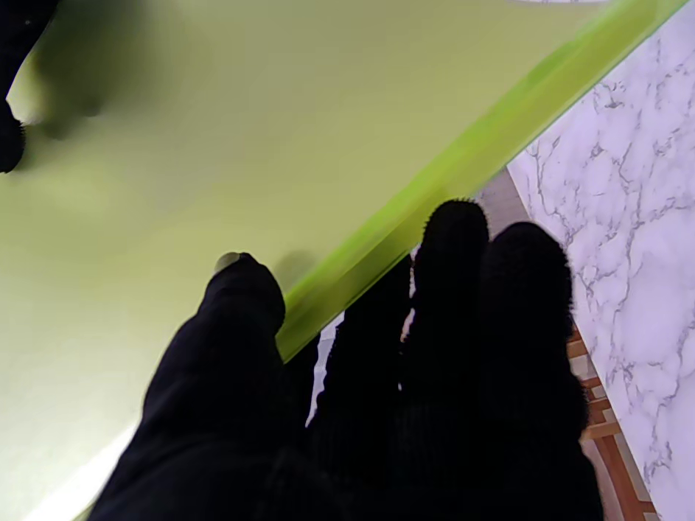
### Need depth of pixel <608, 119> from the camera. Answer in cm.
Depth: 31 cm.

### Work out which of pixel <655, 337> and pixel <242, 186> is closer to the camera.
Pixel <242, 186> is closer to the camera.

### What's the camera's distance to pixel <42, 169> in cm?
Estimated at 20 cm.

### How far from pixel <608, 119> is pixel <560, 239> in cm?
Roughly 14 cm in a straight line.

